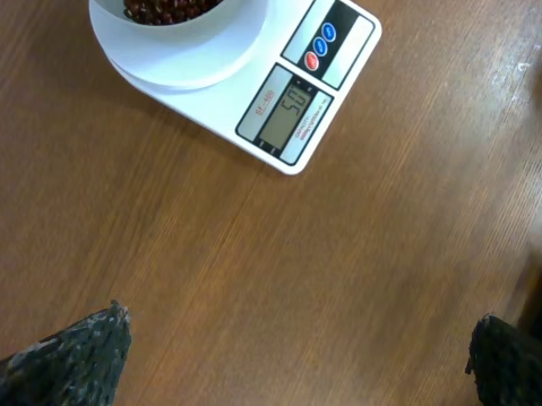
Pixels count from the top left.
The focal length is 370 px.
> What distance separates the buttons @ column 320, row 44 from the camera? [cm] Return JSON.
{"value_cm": 30.0}
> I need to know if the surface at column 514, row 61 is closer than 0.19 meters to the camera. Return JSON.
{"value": false}
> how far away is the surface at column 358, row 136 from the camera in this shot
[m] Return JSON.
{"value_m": 0.308}
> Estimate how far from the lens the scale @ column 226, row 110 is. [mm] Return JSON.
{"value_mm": 298}
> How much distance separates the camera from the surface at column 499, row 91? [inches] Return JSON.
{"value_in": 11.8}
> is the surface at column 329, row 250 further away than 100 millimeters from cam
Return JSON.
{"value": true}
